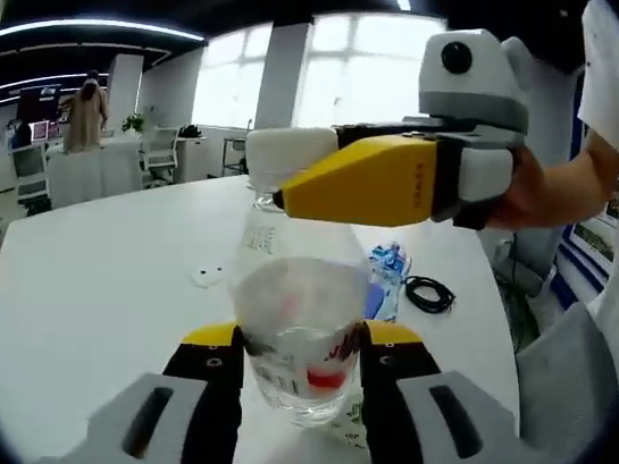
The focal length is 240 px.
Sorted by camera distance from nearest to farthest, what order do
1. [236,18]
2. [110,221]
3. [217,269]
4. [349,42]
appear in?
[217,269] → [110,221] → [349,42] → [236,18]

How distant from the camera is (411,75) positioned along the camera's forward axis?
6.464 feet

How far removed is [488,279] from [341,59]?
2793 mm

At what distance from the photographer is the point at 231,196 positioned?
2.743ft

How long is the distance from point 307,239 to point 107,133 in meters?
4.494

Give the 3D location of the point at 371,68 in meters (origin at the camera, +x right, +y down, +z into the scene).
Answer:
(0.720, -1.814, 2.158)

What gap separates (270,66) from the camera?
269.3 cm

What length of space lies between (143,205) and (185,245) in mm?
307

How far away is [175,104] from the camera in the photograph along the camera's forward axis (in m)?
3.997

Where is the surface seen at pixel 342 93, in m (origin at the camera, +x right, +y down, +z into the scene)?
(0.396, -1.600, 2.429)

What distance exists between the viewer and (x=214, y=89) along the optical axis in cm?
339.7

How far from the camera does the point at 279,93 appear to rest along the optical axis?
275.7 cm

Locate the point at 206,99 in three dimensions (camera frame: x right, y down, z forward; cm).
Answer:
(-186.6, -238.5, 355.0)

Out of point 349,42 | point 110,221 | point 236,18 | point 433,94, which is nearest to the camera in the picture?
point 433,94

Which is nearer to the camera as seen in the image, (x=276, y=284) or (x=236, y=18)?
(x=276, y=284)

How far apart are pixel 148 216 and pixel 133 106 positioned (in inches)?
223.05

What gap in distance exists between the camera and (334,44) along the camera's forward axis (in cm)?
225.8

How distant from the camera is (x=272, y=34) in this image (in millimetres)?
2523

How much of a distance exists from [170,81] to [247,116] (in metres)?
2.822

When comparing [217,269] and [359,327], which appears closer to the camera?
[359,327]

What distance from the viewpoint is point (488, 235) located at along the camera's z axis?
1.985m

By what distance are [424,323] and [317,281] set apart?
392 millimetres

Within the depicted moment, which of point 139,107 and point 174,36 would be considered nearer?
point 174,36
